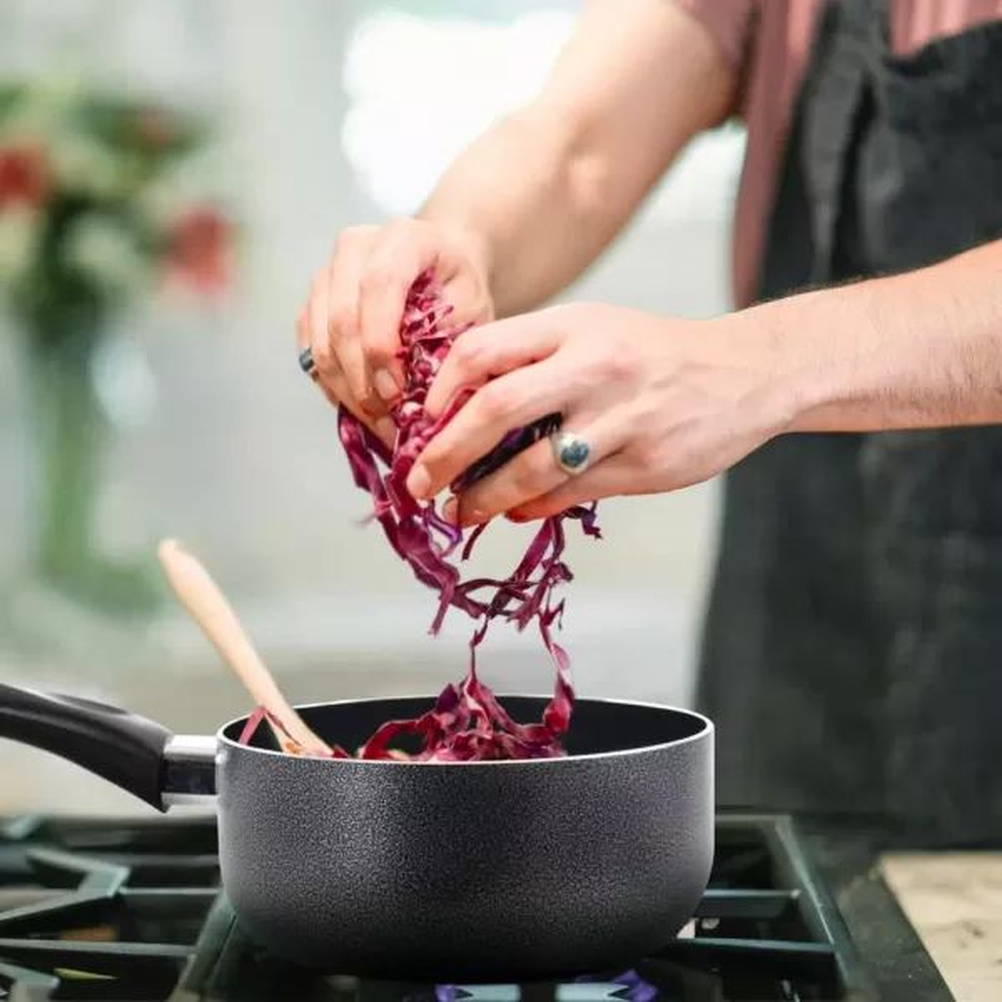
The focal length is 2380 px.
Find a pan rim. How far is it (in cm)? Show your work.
Position in the image: (481, 764)
Edge pixels: (216, 738), (712, 728)
Apparent size = √((712 - 216)² + (738 - 728)²) = 496 px
Real size ≈ 17.3 cm
Depth = focal length · real size / apparent size = 2380 · 17.3 / 496 = 83.0 cm
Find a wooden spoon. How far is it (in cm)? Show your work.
Position in the image: (231, 640)
Edge pixels: (162, 543), (328, 754)
Apparent size = √((328 - 162)² + (754 - 543)²) = 268 px
Real size ≈ 10.4 cm
Depth = focal length · real size / apparent size = 2380 · 10.4 / 268 = 92.4 cm
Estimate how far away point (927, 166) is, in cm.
123.3
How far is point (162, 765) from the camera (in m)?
0.88
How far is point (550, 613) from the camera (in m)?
0.90
